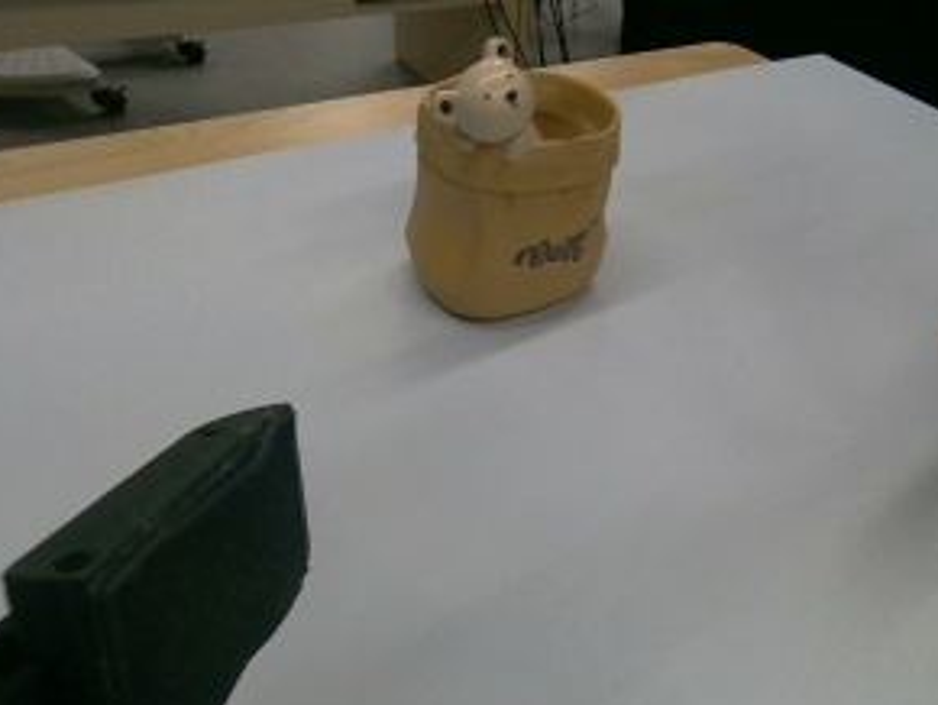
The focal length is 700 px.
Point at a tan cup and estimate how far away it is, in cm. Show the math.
Location: (506, 221)
Edge pixels: (418, 187), (602, 203)
Span in the image = √((602 − 418)² + (203 − 187)²) = 185 px
Physical span ≈ 7.2 cm
Distance = focal length × physical span ÷ span in the image = 700 × 7.2 ÷ 185 = 27.2 cm
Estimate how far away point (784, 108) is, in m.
0.499
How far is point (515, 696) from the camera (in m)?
0.185
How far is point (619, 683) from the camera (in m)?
0.190
